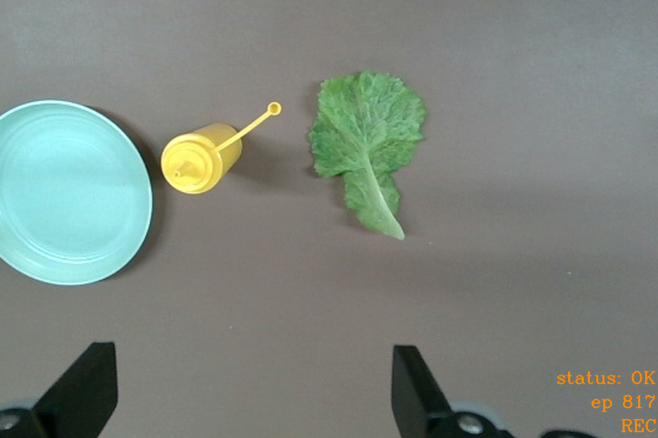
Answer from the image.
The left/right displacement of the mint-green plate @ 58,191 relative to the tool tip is 23.5 cm to the left.
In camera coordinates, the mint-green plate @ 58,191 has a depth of 50.8 cm.
